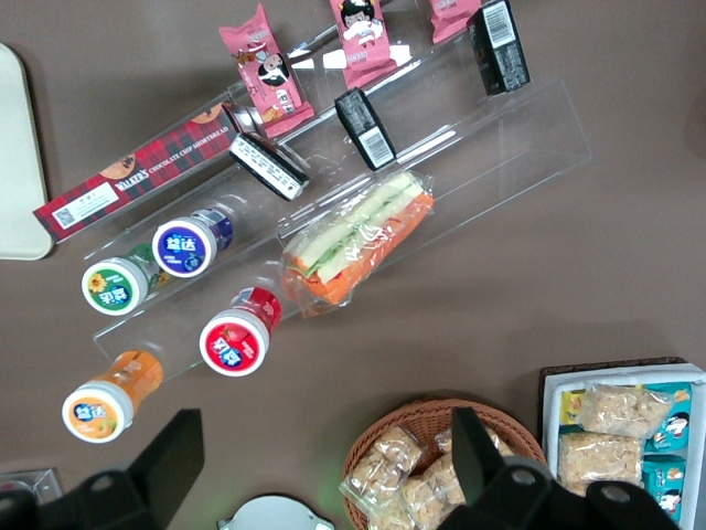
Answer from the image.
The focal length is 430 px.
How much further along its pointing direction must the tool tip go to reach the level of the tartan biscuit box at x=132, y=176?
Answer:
approximately 28.9 centimeters
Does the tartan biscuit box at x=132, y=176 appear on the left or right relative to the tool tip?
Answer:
left
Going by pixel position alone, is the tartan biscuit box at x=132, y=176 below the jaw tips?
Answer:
no
